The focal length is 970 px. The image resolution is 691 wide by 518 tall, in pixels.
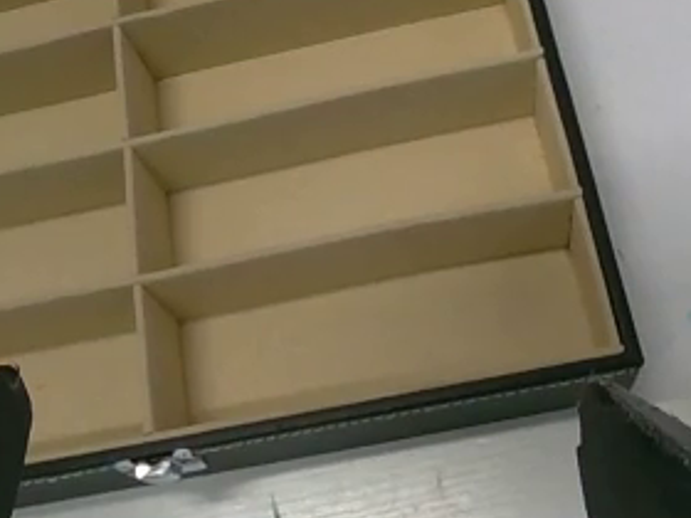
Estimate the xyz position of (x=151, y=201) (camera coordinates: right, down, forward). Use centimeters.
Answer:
(-7.7, -2.3, 38.7)

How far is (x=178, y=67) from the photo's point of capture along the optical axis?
427mm

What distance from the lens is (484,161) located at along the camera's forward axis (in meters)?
0.40

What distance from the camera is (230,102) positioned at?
424 millimetres

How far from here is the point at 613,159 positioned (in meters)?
0.39

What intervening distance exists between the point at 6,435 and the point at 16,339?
0.845 feet

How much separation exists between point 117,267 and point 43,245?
36 mm

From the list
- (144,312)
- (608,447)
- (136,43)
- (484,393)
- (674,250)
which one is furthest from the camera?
(136,43)

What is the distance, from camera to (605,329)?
329mm

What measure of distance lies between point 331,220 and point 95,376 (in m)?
0.12

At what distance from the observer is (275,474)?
36.8 cm

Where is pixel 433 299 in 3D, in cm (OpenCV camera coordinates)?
(3.4, 1.6, 37.8)

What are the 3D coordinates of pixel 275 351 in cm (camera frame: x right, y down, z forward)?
(-2.8, 3.7, 38.1)

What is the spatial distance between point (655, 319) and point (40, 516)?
250mm

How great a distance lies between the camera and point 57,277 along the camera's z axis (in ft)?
1.32

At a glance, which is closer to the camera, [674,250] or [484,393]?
[484,393]

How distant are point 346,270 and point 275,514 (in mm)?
97

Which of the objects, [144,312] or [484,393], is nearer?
[484,393]

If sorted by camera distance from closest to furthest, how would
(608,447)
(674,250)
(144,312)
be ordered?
(608,447) < (144,312) < (674,250)

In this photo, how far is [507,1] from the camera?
403mm

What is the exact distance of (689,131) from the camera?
1.287ft

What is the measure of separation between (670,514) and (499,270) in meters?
0.27

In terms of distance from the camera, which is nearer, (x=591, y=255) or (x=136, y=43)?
(x=591, y=255)
